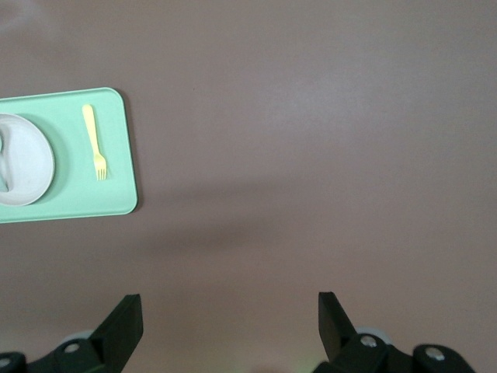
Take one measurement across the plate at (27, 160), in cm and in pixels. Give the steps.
True size: about 18.4 cm
Opposite edges: (27, 120), (27, 204)
Apparent size = 204 - 120 = 84 px
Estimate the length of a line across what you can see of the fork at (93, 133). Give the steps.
True size: about 16.1 cm
Opposite edges: (87, 104), (103, 180)
Apparent size = sqrt((103 - 87)^2 + (180 - 104)^2) = 78 px
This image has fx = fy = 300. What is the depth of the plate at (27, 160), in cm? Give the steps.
Depth = focal length * true size / apparent size = 300 * 18.4 / 84 = 65.7 cm
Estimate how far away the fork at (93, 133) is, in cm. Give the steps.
Depth = focal length * true size / apparent size = 300 * 16.1 / 78 = 61.9 cm
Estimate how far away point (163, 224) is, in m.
0.654
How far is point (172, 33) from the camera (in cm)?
58.8
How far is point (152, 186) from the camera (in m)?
0.643
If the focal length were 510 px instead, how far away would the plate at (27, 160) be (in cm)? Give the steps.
Depth = focal length * true size / apparent size = 510 * 18.4 / 84 = 111.7 cm
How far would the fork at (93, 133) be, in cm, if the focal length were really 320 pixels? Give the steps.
Depth = focal length * true size / apparent size = 320 * 16.1 / 78 = 66.1 cm
